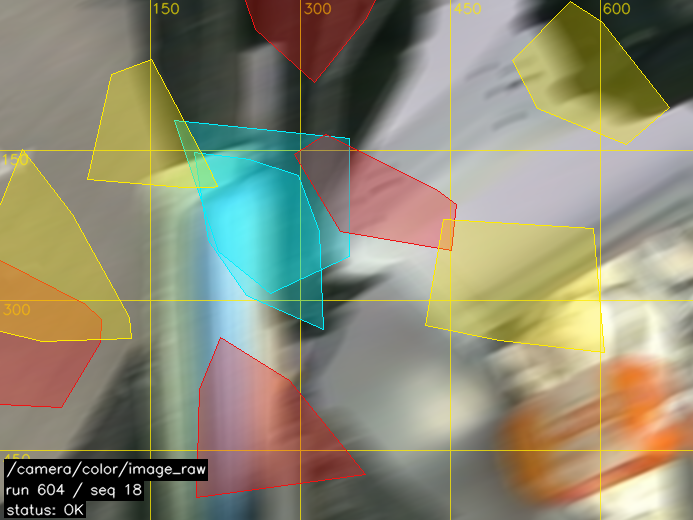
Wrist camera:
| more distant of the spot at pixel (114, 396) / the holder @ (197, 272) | the spot at pixel (114, 396) |
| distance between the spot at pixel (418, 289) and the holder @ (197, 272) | 88.1 centimetres |
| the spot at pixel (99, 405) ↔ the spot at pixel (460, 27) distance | 48.0 centimetres |
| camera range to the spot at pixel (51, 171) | 69.2 centimetres |
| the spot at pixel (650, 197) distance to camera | 92.9 centimetres |
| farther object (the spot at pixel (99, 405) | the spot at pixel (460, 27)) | the spot at pixel (460, 27) |
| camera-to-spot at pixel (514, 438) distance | 94.0 centimetres |
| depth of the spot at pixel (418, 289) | 98.6 centimetres |
